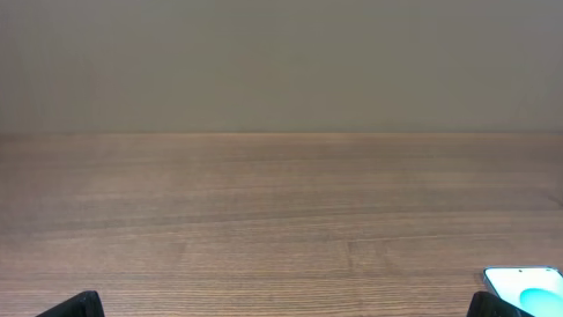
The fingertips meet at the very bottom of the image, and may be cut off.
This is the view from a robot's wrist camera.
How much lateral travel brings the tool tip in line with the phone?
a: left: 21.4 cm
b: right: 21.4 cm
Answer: b
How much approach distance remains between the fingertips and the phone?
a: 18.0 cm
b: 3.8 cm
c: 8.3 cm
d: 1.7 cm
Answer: a
